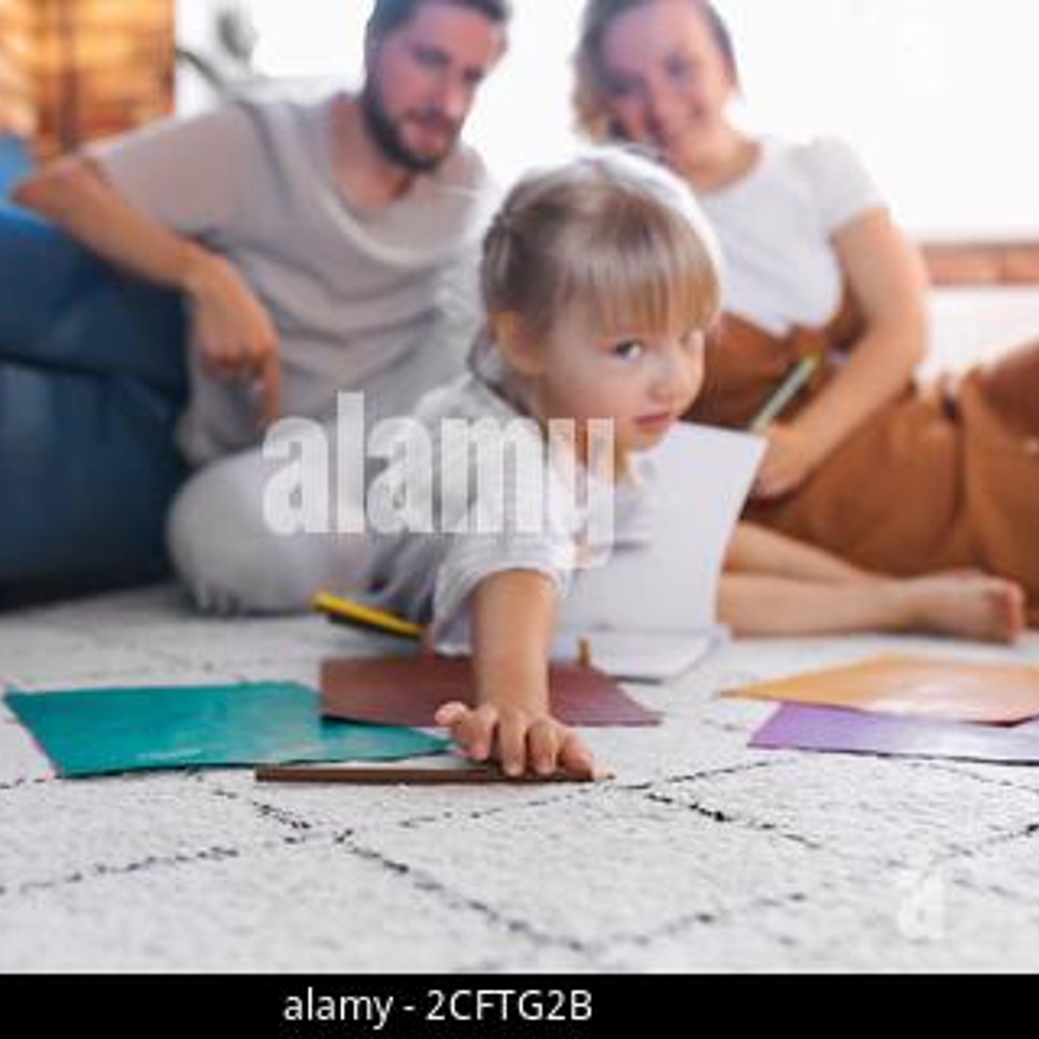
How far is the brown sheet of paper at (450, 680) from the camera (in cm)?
89.6
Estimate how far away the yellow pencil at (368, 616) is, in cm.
108.3
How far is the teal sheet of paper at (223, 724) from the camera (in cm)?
77.5
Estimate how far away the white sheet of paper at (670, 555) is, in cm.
115.9
